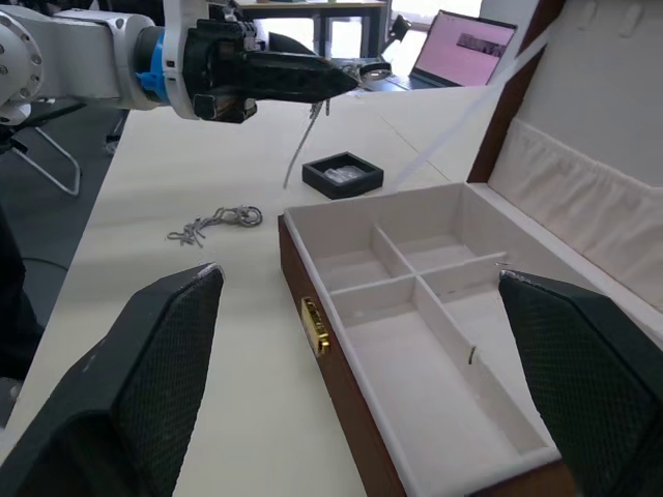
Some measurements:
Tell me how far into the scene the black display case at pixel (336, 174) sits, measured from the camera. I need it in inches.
18.3 in

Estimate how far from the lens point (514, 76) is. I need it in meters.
0.310 m

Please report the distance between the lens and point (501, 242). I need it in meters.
0.319 m

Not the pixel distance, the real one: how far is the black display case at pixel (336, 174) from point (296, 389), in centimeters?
27.6 cm

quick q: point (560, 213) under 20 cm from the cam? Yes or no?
no

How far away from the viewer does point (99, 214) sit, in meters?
0.405 m

